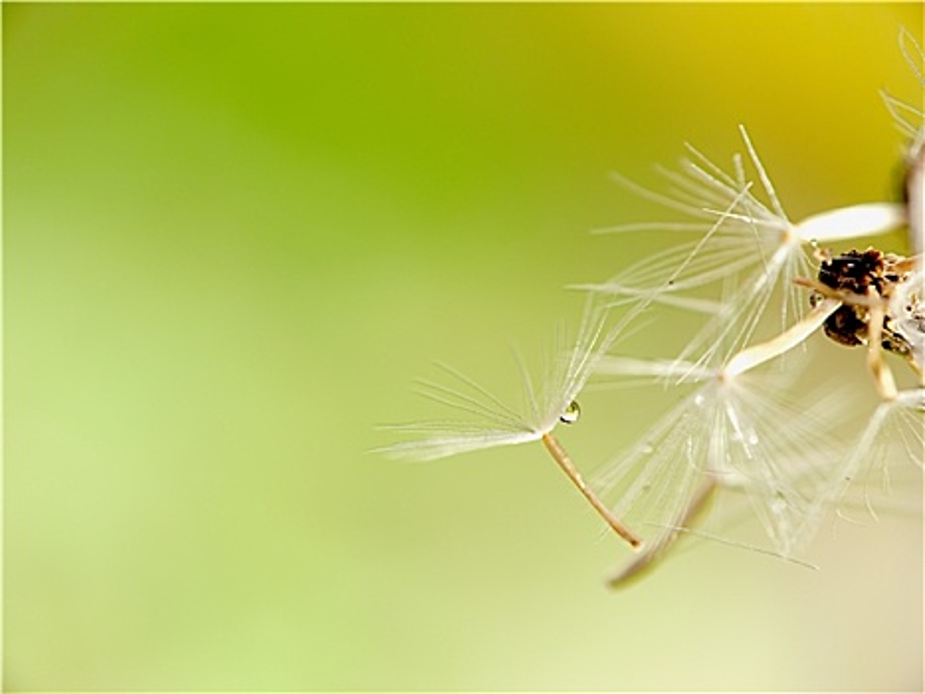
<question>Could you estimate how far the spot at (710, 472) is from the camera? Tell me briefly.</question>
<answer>Seen from the camera, the spot at (710, 472) lies at a depth of 5.8 centimeters.</answer>
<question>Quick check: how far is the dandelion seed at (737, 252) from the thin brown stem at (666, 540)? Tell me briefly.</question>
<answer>From the dandelion seed at (737, 252) to the thin brown stem at (666, 540) it is 1.1 centimeters.</answer>
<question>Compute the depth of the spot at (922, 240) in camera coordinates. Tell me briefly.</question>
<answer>In camera coordinates, the spot at (922, 240) has a depth of 5.2 centimeters.</answer>
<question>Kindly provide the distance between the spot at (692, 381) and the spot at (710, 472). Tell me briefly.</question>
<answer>The straight-line distance between the spot at (692, 381) and the spot at (710, 472) is 0.4 centimeters.</answer>
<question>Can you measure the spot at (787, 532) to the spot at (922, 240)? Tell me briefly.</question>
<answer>Going straight from the spot at (787, 532) to the spot at (922, 240) covers 1.1 centimeters.</answer>
